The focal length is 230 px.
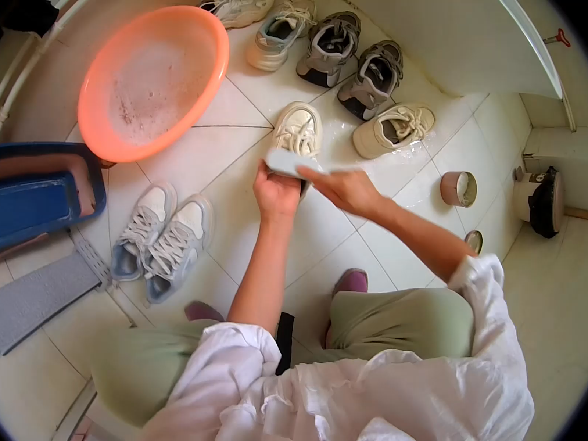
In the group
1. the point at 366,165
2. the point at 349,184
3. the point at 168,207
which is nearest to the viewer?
the point at 349,184

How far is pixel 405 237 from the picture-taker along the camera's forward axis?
0.339m

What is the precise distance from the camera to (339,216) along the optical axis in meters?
0.525

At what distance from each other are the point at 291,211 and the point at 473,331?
31.6 cm

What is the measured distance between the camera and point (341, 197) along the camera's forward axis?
13.88 inches

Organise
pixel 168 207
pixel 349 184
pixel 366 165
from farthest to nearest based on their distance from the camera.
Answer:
pixel 366 165 → pixel 168 207 → pixel 349 184

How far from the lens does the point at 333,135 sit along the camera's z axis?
0.476 meters

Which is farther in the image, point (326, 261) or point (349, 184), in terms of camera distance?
point (326, 261)

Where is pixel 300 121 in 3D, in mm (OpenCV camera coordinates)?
(14, -198, 421)

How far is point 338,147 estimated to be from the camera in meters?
0.489

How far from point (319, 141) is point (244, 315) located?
355mm

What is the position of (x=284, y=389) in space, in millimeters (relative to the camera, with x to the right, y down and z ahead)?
(-8, 186, 197)

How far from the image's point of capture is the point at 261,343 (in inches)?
10.38

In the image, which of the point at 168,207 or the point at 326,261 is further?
the point at 326,261

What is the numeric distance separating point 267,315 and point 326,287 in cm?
24.3

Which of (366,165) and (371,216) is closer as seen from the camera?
(371,216)

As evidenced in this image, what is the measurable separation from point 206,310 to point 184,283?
0.281 feet

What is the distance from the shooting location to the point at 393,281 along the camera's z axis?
0.576m

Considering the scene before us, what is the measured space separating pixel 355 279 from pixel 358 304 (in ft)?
0.514

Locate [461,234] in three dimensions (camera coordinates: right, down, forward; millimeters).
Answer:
(536, 41, 574)

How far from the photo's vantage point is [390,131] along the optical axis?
444 mm

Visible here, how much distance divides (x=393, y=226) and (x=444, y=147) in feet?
1.332

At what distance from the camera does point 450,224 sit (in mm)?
565
